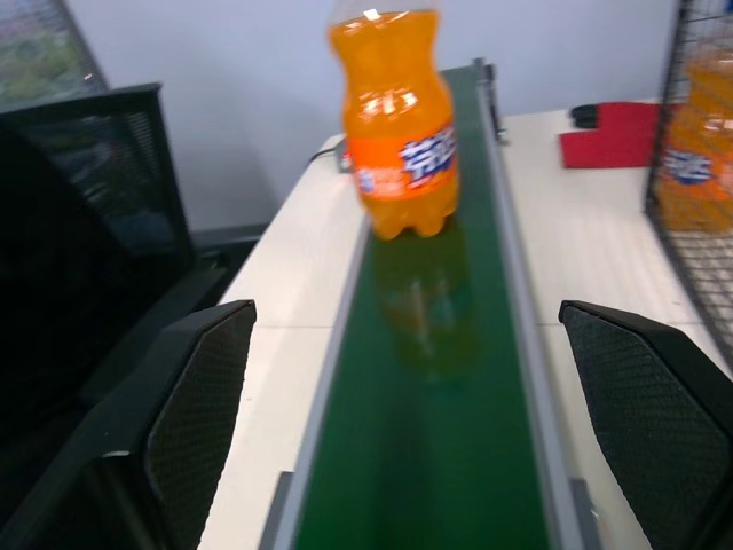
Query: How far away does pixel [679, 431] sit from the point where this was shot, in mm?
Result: Close to 64 millimetres.
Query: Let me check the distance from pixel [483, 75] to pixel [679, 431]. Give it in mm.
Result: My estimate is 521 millimetres.
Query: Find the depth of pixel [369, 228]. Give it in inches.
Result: It's 11.7 inches away.
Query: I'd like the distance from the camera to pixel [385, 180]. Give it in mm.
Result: Roughly 268 millimetres.
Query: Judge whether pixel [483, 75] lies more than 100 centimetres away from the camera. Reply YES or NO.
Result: NO
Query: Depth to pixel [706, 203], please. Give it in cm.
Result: Somewhere near 32.3 centimetres.
